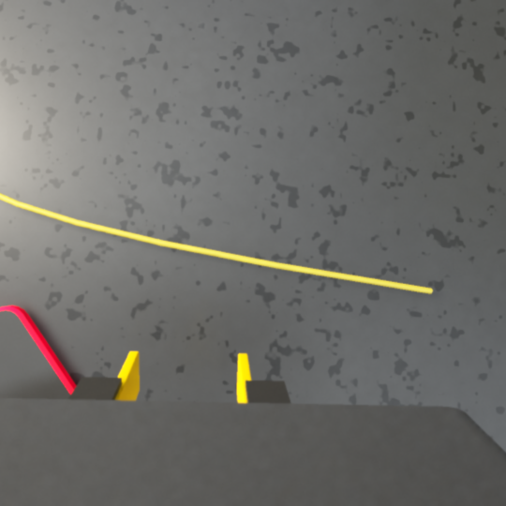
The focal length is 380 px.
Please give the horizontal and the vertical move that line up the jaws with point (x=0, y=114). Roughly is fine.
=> Left by 11 centimetres, up by 11 centimetres
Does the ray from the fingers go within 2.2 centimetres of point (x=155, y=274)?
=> No
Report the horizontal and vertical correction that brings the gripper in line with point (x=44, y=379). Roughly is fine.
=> Left by 8 centimetres, down by 3 centimetres
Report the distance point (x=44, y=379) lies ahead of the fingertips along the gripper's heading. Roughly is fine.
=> About 4 centimetres
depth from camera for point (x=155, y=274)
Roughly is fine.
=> About 22 centimetres
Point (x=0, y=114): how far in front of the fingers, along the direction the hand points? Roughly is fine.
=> About 9 centimetres
